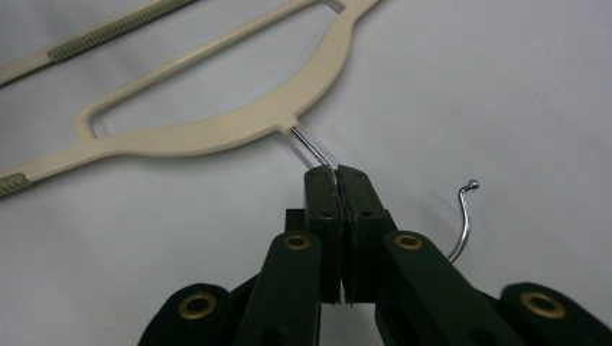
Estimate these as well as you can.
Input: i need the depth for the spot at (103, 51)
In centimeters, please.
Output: ~17.2 cm
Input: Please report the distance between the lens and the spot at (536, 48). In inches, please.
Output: ~6.3 in
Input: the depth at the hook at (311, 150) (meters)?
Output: ~0.134 m
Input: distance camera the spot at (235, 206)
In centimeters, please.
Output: ~12.6 cm
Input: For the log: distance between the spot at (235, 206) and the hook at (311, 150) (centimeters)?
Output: ~3.9 cm
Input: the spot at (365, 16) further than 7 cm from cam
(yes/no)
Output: yes
